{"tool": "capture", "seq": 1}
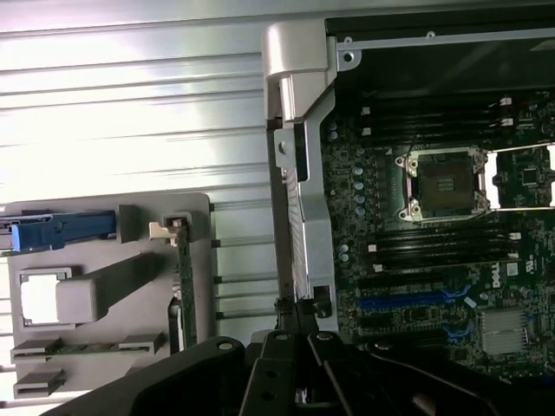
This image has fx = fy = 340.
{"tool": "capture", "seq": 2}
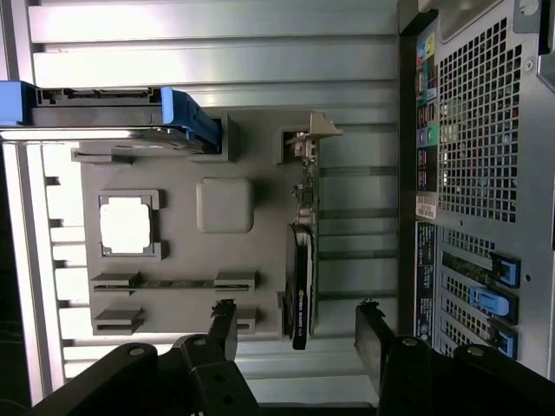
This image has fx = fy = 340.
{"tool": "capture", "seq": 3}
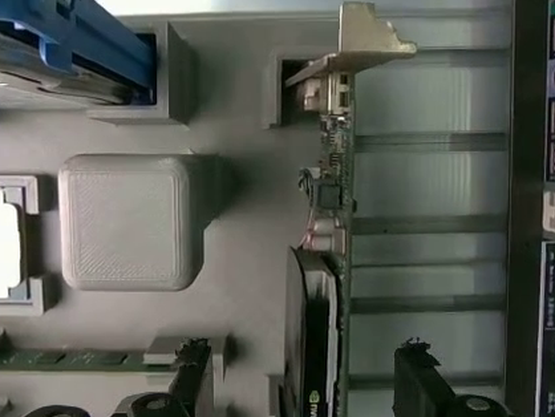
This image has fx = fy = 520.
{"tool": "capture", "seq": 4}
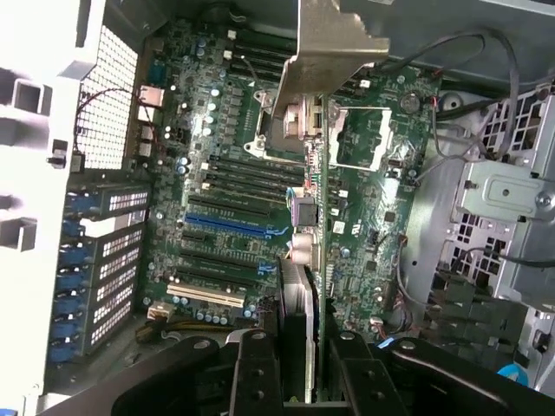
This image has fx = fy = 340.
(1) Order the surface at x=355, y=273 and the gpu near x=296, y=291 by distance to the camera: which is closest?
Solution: gpu near x=296, y=291
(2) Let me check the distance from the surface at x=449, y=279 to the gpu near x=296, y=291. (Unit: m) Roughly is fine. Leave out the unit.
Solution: 0.24
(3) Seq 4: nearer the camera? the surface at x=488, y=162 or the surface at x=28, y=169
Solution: surface at x=488, y=162
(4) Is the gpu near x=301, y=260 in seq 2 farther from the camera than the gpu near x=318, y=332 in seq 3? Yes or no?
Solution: Yes
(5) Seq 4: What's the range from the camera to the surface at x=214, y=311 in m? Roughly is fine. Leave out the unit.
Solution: 0.39
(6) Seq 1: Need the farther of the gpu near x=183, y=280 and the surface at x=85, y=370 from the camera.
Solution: surface at x=85, y=370
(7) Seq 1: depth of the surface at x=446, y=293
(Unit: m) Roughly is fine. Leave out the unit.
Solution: 0.35
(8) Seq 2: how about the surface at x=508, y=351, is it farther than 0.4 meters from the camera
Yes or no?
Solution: No
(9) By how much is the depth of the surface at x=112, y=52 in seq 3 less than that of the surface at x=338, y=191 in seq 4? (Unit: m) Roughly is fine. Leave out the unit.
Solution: 0.21
